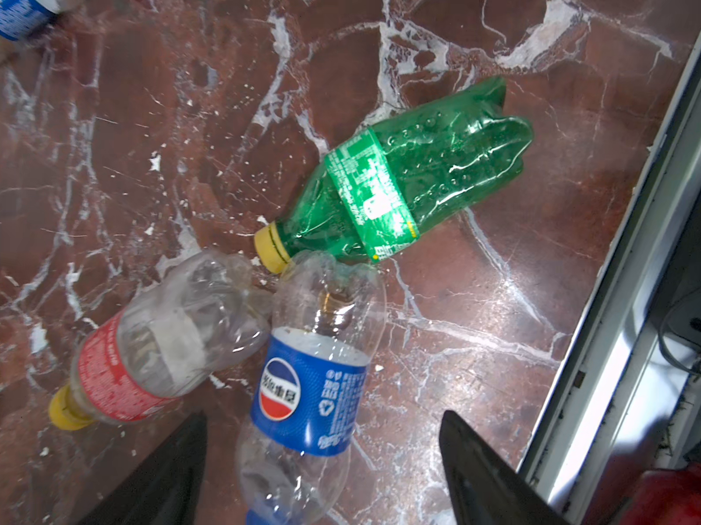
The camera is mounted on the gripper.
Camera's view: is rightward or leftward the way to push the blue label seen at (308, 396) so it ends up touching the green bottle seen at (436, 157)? Rightward
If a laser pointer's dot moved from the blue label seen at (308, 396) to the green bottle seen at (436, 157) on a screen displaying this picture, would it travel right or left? Right
